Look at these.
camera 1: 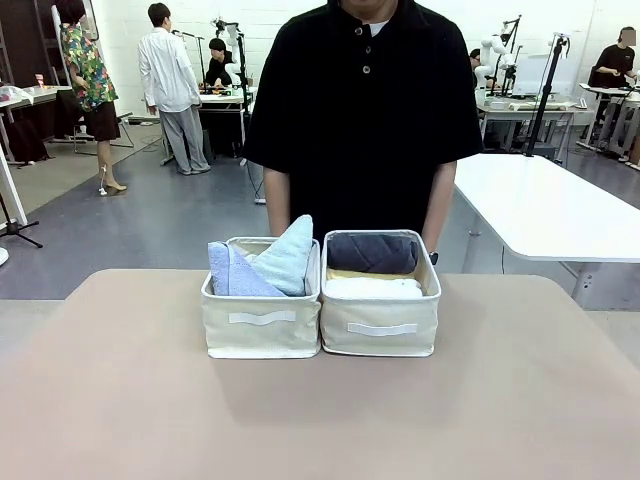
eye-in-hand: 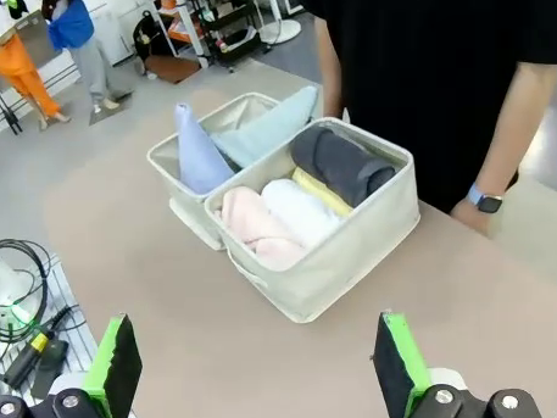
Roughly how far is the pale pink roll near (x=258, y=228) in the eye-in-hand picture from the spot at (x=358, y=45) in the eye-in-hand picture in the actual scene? 1.1ft
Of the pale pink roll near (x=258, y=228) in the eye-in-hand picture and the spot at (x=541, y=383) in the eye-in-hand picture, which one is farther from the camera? the pale pink roll near (x=258, y=228) in the eye-in-hand picture
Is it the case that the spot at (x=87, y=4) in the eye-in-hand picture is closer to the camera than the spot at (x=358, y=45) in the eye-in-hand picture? no
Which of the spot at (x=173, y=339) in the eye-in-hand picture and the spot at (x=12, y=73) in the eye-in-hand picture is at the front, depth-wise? the spot at (x=173, y=339) in the eye-in-hand picture
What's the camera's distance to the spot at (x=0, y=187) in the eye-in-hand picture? 10.1ft
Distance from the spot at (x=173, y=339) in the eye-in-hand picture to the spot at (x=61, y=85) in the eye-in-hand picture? 13.3ft
